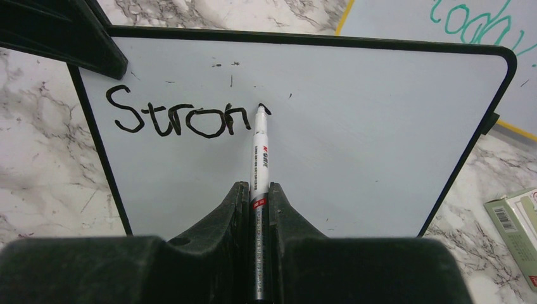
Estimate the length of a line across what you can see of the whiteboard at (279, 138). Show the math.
True span: about 30.3 cm
Endpoints: (91, 130), (471, 148)
Span in the image = sqrt((471 - 91)^2 + (148 - 130)^2) = 380 px
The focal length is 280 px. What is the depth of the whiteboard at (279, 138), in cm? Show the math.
Distance = focal length * true span / span in the image = 280 * 30.3 / 380 = 22.3 cm
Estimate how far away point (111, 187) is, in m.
0.227
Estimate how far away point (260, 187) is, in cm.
12.7
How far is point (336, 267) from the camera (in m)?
0.034
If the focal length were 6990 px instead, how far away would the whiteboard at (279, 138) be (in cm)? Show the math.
Distance = focal length * true span / span in the image = 6990 * 30.3 / 380 = 557.4 cm
